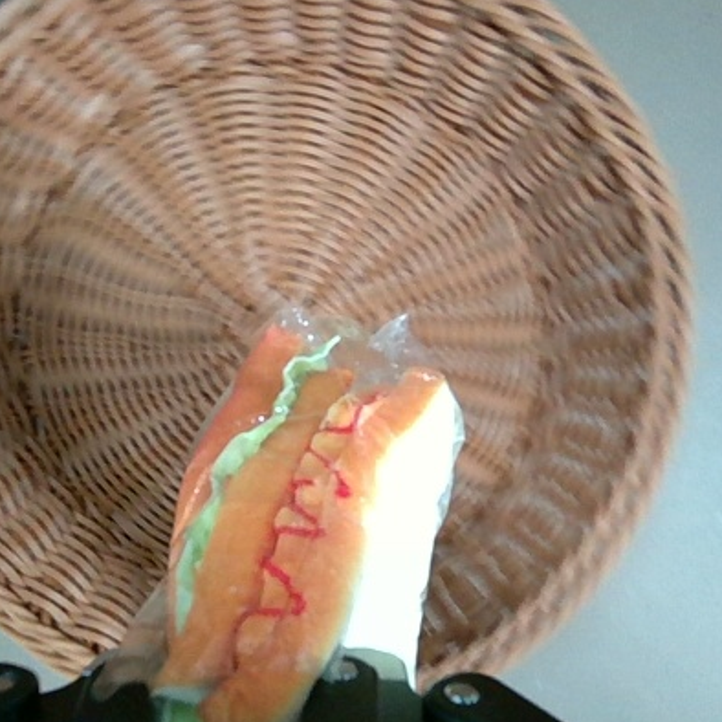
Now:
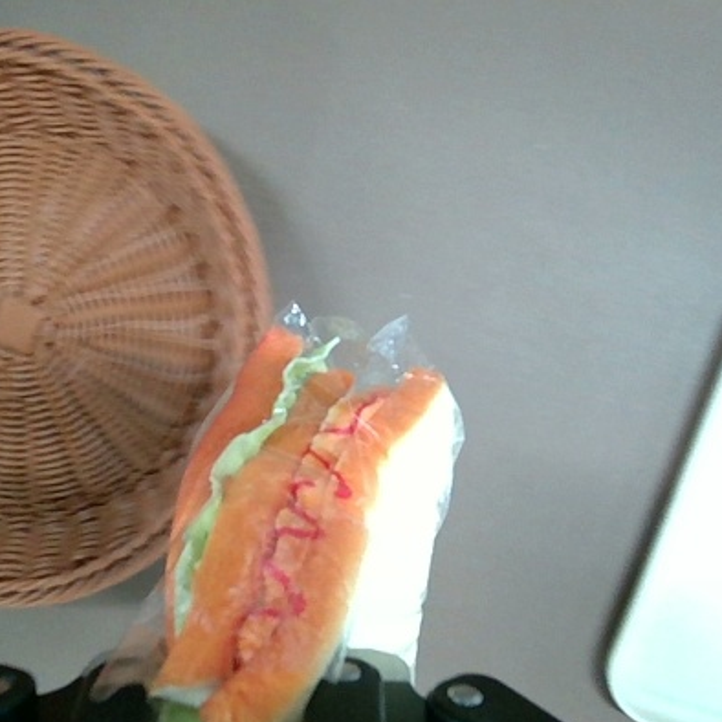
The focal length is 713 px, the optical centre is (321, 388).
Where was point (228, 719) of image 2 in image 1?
moved
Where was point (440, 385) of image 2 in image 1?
moved
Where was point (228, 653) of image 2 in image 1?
moved
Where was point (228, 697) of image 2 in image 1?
moved
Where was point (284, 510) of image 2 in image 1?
moved
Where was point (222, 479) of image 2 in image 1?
moved
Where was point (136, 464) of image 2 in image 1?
hidden
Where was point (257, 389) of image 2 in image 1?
moved
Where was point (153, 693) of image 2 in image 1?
on the gripper
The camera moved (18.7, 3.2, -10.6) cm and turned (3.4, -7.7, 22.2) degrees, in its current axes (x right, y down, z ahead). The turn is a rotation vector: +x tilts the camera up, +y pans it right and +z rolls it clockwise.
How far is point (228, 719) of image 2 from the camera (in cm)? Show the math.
Same point in image 1: it moved, so can't triangulate
Depth ≈ 10.4 cm
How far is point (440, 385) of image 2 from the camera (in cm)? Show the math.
Same point in image 1: it moved, so can't triangulate
Depth ≈ 16.8 cm
